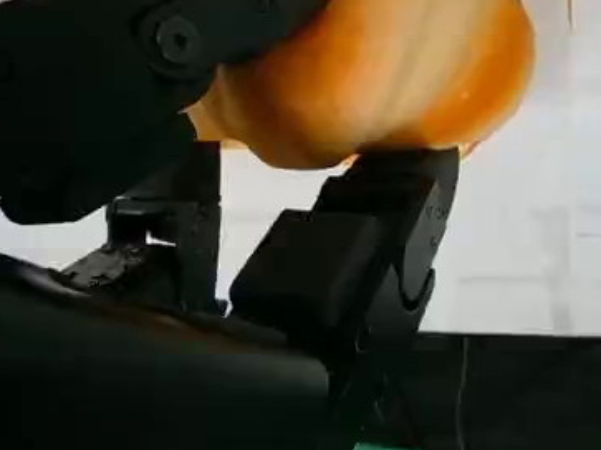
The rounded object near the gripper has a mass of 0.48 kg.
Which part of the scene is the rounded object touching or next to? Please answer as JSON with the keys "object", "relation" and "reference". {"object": "rounded orange and cream object", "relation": "next to", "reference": "black gripper finger"}
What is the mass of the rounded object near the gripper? The mass of the rounded object is 0.48 kg.
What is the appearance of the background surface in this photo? The background is a plain, pale white surface with a dark area along its lower edge.
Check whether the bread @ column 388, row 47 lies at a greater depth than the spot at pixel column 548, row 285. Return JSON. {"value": false}
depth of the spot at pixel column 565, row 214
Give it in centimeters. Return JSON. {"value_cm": 25.7}
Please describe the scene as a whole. The photo is a close view past the black mechanical parts of a gripper. A glossy, rounded object with orange and cream streaks is at the top, against the gripper's finger. Behind it is a pale surface, with a dark area below.
